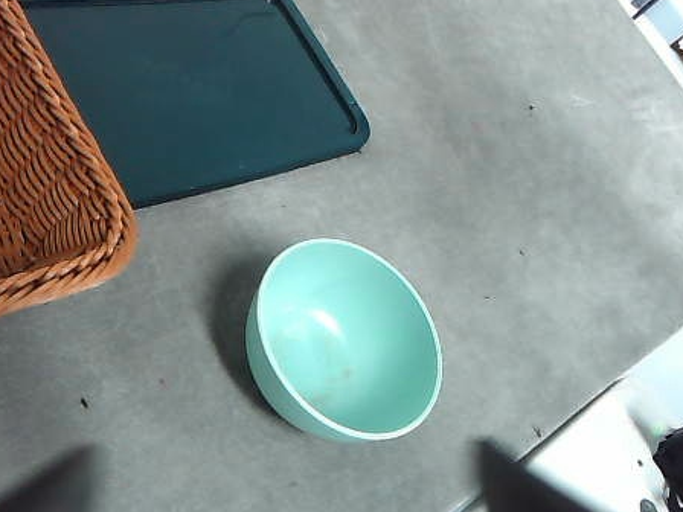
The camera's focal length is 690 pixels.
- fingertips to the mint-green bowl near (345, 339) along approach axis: 11.9 in
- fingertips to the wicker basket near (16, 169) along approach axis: 10.0 in
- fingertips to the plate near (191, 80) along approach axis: 15.6 in
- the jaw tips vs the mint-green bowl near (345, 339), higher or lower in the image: lower
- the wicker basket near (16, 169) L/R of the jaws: left
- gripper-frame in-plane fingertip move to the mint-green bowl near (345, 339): right by 1.4 in, down by 4.4 in
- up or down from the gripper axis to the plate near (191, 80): up
